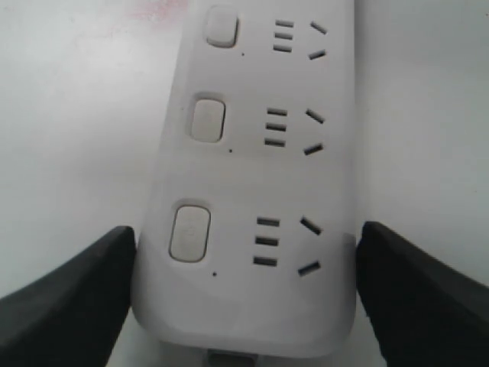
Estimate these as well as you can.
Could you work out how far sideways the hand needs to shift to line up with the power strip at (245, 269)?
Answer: 1 millimetre left
